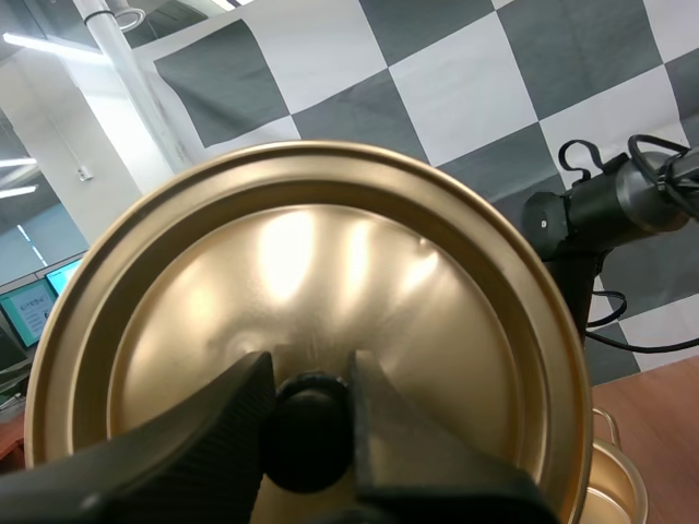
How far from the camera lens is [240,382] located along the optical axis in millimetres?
100

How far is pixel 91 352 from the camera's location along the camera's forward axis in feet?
0.450

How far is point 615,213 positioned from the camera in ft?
1.055

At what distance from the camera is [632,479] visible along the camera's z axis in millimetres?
401

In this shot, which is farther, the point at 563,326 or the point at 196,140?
the point at 196,140

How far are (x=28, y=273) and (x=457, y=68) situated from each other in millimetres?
5350

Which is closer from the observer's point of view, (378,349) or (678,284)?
(378,349)

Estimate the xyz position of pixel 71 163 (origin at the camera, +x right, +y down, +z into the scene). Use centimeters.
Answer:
(-279.8, -96.1, 411.7)

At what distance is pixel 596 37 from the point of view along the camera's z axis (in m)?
0.540

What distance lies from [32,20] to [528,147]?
436.7 centimetres

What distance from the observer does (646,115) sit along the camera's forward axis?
1.813ft

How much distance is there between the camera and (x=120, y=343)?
0.474 ft

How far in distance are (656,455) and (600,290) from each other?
219 mm

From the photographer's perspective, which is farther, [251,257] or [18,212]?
[18,212]

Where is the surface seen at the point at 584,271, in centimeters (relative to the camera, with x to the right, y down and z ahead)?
(20.0, 0.9, 37.0)

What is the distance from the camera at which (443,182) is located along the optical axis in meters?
0.145

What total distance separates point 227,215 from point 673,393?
0.639m

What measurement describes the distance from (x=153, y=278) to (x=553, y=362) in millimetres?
137

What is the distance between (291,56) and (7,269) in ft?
16.927

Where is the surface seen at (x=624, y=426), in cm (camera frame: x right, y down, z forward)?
(34.4, 21.3, 54.1)

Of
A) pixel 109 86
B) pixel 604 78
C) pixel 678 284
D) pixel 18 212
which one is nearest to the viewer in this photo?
pixel 604 78

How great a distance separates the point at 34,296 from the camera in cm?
271.5

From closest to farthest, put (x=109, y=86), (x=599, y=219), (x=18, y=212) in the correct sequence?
(x=599, y=219), (x=109, y=86), (x=18, y=212)
